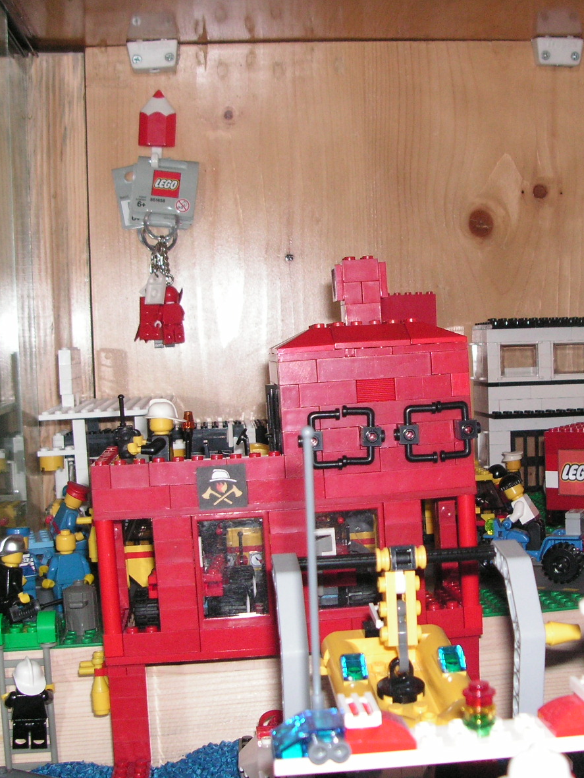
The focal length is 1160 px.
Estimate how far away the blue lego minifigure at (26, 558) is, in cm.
59.2
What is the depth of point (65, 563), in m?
0.576
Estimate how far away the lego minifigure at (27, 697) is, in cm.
52.0
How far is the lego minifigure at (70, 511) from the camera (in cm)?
65.5
